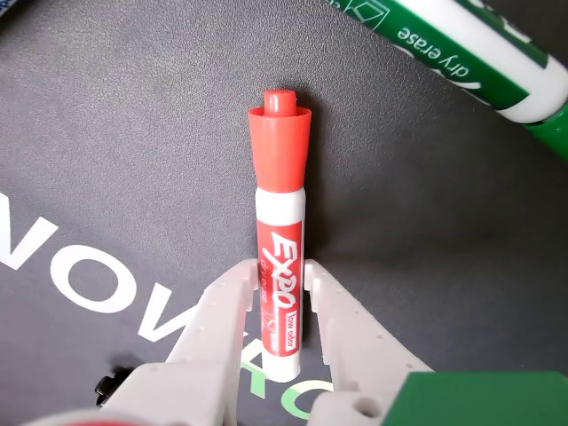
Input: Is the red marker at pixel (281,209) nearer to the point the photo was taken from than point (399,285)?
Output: yep
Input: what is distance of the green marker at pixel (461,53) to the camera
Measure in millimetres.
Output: 57 millimetres
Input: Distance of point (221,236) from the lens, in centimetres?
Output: 9.7 centimetres
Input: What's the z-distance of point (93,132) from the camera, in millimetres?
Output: 81 millimetres
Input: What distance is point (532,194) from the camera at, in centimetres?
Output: 8.0 centimetres
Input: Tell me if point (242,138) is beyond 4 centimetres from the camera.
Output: yep
